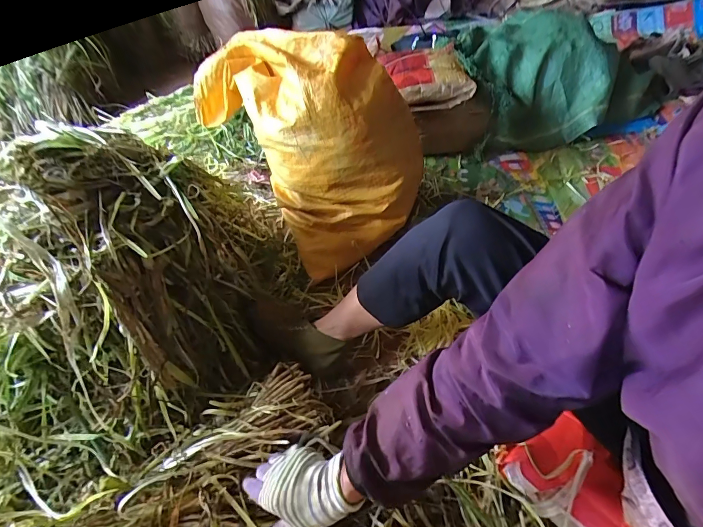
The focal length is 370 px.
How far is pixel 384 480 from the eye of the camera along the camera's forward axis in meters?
0.393

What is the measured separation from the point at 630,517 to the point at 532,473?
0.101m

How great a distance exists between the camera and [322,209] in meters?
0.856

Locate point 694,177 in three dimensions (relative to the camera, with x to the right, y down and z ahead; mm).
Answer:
(180, -45, 197)

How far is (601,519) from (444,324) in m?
0.412

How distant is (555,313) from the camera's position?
29.9 cm

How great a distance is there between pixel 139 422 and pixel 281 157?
548 mm

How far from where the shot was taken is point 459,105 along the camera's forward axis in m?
1.187

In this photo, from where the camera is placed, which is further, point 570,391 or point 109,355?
point 109,355

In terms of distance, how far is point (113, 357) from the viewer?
0.568m

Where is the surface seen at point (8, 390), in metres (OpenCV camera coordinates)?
(-0.529, 0.196, 0.577)

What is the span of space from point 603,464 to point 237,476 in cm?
47.1

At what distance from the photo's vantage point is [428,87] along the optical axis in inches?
45.03

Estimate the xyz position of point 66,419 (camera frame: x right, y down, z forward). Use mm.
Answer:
(-452, 249, 595)

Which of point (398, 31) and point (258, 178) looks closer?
point (258, 178)

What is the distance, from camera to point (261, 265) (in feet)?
2.776

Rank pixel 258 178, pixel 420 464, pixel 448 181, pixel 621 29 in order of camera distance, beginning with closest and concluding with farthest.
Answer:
pixel 420 464
pixel 258 178
pixel 448 181
pixel 621 29

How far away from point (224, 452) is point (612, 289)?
0.513 metres

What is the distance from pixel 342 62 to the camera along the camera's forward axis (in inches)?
29.89

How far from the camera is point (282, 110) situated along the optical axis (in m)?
0.719

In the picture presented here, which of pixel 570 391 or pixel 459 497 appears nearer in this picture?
pixel 570 391

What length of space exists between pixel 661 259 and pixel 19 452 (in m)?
0.814

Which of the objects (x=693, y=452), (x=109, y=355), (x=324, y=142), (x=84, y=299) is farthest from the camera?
(x=324, y=142)
